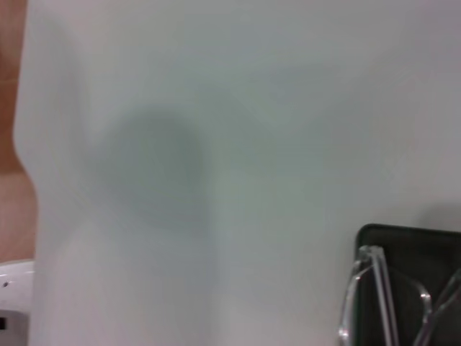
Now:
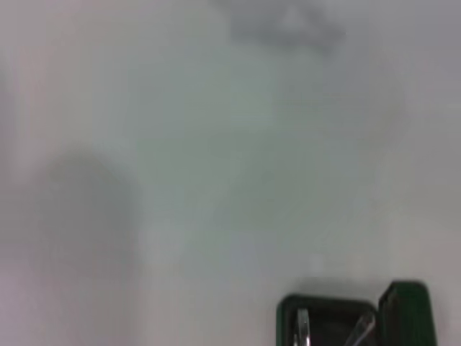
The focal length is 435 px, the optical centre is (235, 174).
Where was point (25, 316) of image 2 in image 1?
[120, 273]
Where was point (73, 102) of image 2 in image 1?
[142, 67]
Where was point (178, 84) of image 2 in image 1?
[242, 31]
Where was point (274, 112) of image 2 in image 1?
[348, 45]
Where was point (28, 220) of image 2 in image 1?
[114, 185]
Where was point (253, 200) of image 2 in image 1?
[330, 146]
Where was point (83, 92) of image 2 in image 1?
[150, 55]
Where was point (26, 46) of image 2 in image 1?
[94, 17]
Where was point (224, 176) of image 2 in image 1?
[296, 124]
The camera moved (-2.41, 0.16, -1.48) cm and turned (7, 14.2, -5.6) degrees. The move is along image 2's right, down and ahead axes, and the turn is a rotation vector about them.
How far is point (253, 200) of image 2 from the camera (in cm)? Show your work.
Same point in image 1: (330, 146)
Lens distortion: small
With the camera's turn undone = (330, 146) rotated by (-7, -14.2, 5.6) degrees = (220, 203)
Shift in x = 220 - 253 = -33 px
Pixels from centre = 220 - 235 = -15 px
Depth = (focal length * move right - pixels from centre * move ahead) / shift = (435 * (-2.41) - (-15) * (-1.48)) / (-33) = (-1048.35 - 22.2) / (-33) = -1070.55 / (-33) = 32.4 cm
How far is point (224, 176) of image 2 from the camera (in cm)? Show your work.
Same point in image 1: (296, 124)
Lens distortion: small
With the camera's turn undone = (296, 124) rotated by (-7, -14.2, 5.6) degrees = (190, 179)
Shift in x = 190 - 224 = -34 px
Pixels from centre = 190 - 235 = -45 px
Depth = (focal length * move right - pixels from centre * move ahead) / shift = (435 * (-2.41) - (-45) * (-1.48)) / (-34) = (-1048.35 - 66.6) / (-34) = -1114.95 / (-34) = 32.8 cm
